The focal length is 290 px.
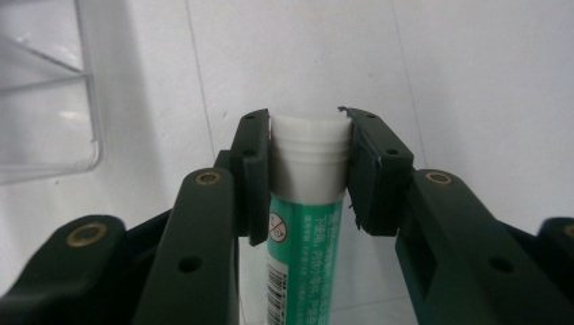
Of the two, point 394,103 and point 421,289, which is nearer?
point 421,289

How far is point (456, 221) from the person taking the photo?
0.203 ft

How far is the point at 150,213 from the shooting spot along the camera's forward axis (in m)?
0.134

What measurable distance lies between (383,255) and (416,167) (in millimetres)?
41

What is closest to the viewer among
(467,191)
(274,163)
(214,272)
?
(214,272)

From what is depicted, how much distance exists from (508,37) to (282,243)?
132mm

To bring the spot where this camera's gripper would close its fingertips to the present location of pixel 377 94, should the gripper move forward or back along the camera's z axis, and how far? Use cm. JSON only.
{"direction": "forward", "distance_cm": 2.2}

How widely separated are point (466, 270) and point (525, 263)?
0.038 feet

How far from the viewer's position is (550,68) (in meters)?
0.126

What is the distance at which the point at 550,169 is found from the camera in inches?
4.90

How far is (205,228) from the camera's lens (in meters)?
0.060

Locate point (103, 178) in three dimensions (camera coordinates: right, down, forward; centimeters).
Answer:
(-8.6, 0.7, 13.6)

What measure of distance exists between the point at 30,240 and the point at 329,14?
0.577 ft

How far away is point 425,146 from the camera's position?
0.128 m

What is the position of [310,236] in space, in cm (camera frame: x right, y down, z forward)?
(0.8, 2.4, 9.5)

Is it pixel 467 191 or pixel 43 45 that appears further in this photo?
pixel 43 45

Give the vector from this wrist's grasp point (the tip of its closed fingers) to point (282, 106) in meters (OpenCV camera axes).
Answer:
(-0.007, -0.021, 0.025)

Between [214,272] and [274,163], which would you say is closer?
[214,272]

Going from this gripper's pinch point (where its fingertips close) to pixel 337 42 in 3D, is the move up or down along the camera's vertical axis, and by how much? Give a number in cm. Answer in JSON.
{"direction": "up", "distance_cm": 4.9}

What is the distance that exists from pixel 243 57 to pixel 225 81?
0.045ft

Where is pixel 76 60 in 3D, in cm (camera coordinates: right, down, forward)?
(-10.0, -4.9, 13.9)

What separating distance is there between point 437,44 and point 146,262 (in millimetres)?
139

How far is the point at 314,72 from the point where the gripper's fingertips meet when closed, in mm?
44

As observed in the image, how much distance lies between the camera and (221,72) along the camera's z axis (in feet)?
0.442

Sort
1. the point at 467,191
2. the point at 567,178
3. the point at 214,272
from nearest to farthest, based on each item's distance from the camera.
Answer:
the point at 214,272, the point at 467,191, the point at 567,178

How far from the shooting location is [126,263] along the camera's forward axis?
0.062 meters

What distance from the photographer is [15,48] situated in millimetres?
142
